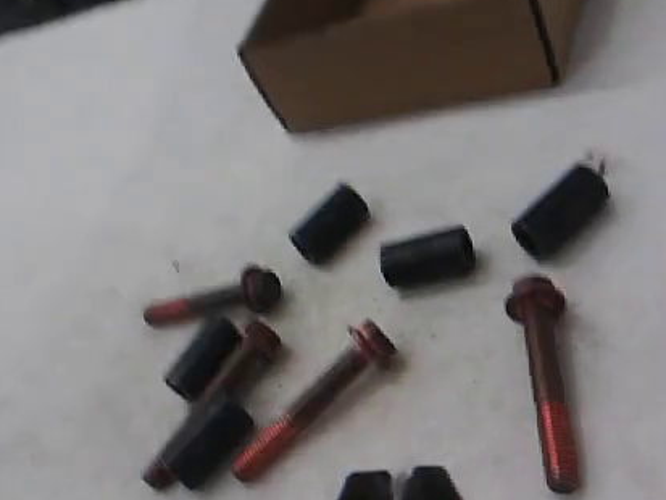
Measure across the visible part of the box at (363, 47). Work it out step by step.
Real size ≈ 14.9 cm
Opposite edges: (241, 47), (570, 47)
Size in the image = 570 − 241 = 329 px
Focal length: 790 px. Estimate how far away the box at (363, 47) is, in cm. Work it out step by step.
Distance = focal length × real size / size in the image = 790 × 14.9 / 329 = 35.8 cm
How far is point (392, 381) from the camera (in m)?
0.281
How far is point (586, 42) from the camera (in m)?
0.353
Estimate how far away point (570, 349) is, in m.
0.257
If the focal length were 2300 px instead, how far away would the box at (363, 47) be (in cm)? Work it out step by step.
Distance = focal length × real size / size in the image = 2300 × 14.9 / 329 = 104.2 cm
